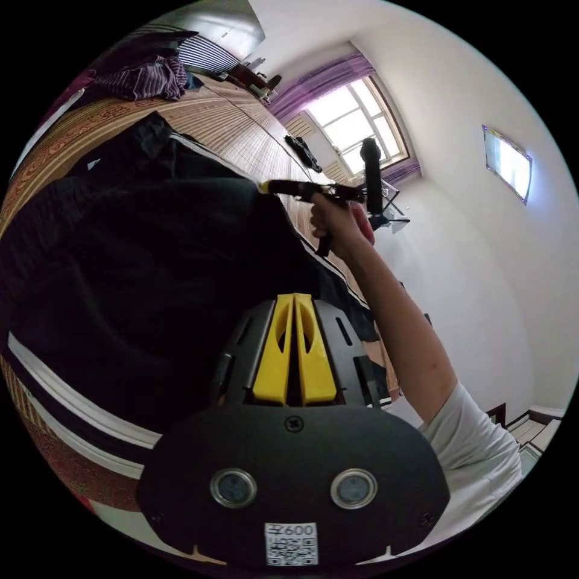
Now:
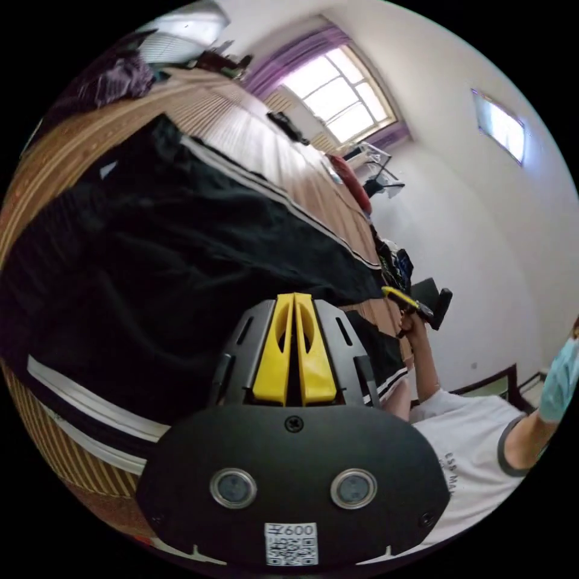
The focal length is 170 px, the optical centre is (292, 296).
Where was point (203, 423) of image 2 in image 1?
on the gripper
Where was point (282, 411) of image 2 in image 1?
on the gripper
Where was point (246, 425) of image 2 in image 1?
on the gripper
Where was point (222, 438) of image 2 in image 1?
on the gripper
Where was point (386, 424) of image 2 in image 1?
on the gripper
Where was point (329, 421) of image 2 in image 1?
on the gripper
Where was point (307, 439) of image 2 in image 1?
on the gripper
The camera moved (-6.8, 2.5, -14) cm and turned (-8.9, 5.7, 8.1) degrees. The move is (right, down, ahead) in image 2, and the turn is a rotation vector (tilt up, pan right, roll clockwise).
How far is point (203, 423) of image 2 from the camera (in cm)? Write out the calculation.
In image 1: it moves with the camera, so can't triangulate
Estimated depth: about 4.3 cm
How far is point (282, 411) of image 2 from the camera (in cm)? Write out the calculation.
In image 1: it moves with the camera, so can't triangulate
Estimated depth: about 5.0 cm
